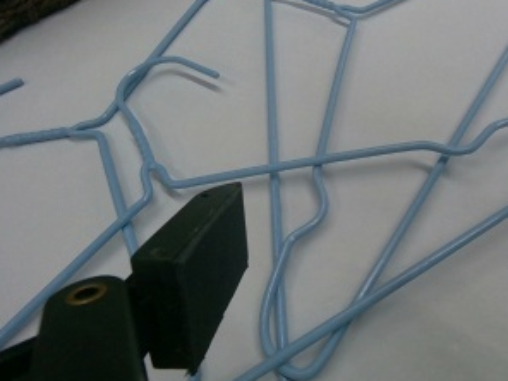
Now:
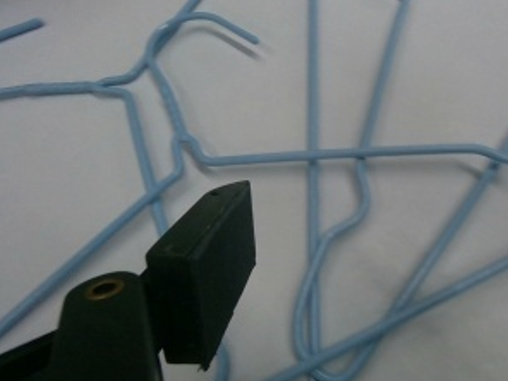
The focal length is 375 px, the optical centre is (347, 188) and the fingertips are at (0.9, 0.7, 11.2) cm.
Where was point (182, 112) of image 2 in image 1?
[150, 144]
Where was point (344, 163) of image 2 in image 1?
[302, 173]
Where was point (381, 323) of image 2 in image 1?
[345, 312]
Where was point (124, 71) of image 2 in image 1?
[97, 115]
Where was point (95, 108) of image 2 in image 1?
[70, 151]
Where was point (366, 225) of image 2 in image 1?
[326, 227]
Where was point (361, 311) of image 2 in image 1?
[325, 306]
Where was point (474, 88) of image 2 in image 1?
[420, 93]
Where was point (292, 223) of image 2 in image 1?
[256, 232]
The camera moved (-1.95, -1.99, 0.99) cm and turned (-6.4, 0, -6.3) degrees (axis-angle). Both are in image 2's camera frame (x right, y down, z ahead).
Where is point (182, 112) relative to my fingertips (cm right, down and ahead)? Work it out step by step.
Match in image 1: (150, 144)
Lens distortion: small
Corrected for the turn = (150, 144) rotated by (6.4, 0, 6.3) degrees = (154, 79)
Shift in y = 79 - 112 = -33 px
Pixels from centre = 79 - 188 = -109 px
Depth = (focal length * move down - pixels from centre * move ahead) / shift = (375 * (-1.99) - (-109) * 0.99) / (-33) = (-746.25 - (-107.91)) / (-33) = -638.34 / (-33) = 19.3 cm
Right of the camera = (x - centre x) * depth / focal length = (182 - 347) * 19.3 / 375 = -8.5 cm
Down from the camera = (y - centre y) * depth / focal length = (112 - 188) * 19.3 / 375 = -3.9 cm
Offset = (right, down, depth) - fingertips = (-8.5, -3.9, 19.3) - (0.9, 0.7, 11.2) = (-9.4, -4.6, 8.1) cm
Would closing now pinch that exact spot? no
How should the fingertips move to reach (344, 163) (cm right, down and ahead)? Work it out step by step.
Match in image 1: (302, 173)
Lens distortion: small
Corrected for the turn = (302, 173) rotated by (6.4, 0, 6.3) degrees = (306, 126)
Shift in x = 306 - 344 = -38 px
Pixels from centre = 306 - 347 = -41 px
Depth = (focal length * move right - pixels from centre * move ahead) / shift = (375 * (-1.95) - (-41) * 0.99) / (-38) = (-731.25 - (-40.59)) / (-38) = -690.66 / (-38) = 18.2 cm
Right of the camera = (x - centre x) * depth / focal length = (344 - 347) * 18.2 / 375 = -0.1 cm
Down from the camera = (y - centre y) * depth / focal length = (163 - 188) * 18.2 / 375 = -1.2 cm
Offset = (right, down, depth) - fingertips = (-0.1, -1.2, 18.2) - (0.9, 0.7, 11.2) = (-1.0, -1.9, 7.0) cm
Would closing now pinch that exact spot? no
